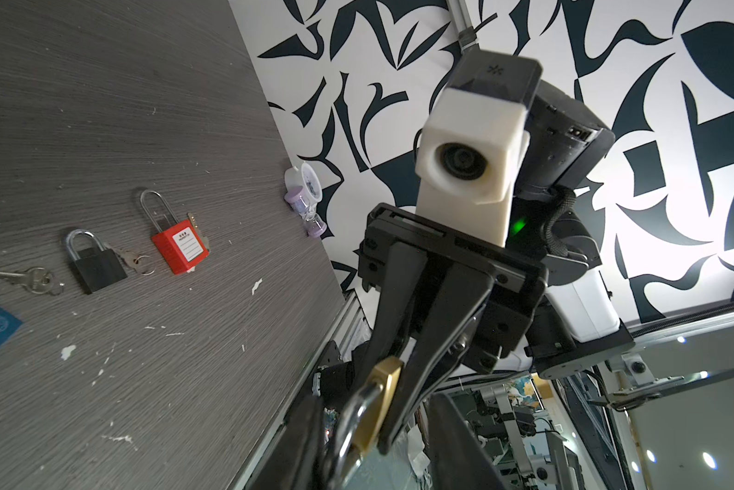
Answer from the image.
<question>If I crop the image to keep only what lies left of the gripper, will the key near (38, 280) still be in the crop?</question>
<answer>Yes</answer>
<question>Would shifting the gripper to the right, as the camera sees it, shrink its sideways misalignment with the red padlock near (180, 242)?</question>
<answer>No</answer>
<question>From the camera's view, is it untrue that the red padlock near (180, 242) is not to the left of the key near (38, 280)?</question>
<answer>No</answer>
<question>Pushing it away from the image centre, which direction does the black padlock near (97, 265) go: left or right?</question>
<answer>Left</answer>
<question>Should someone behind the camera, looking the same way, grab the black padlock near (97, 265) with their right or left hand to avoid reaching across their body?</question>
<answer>Left</answer>
